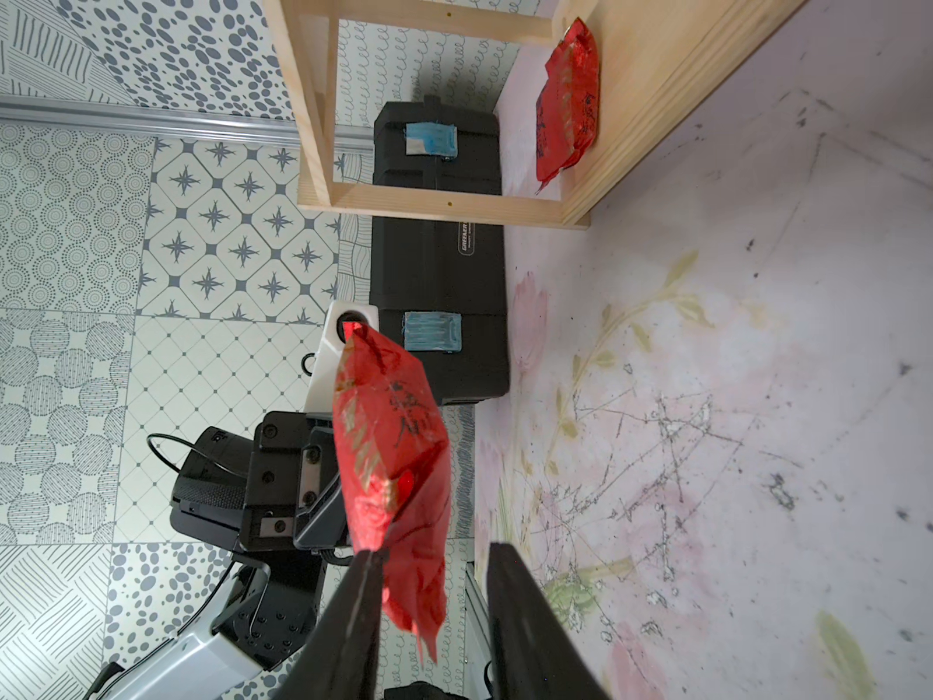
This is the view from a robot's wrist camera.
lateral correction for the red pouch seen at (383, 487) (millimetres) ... 12 left
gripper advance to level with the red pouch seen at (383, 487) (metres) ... 0.007
